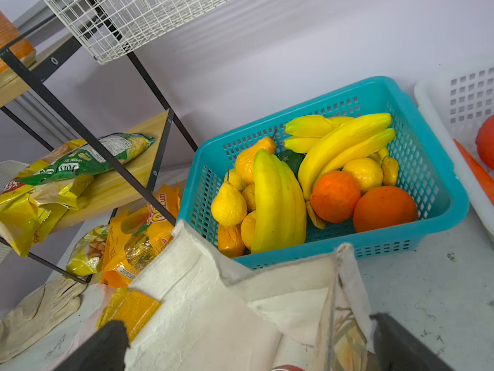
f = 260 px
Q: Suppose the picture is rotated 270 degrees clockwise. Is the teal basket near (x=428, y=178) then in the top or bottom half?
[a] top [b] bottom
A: [a]
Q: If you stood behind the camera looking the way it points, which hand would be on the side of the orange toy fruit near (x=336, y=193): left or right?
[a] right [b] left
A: [a]
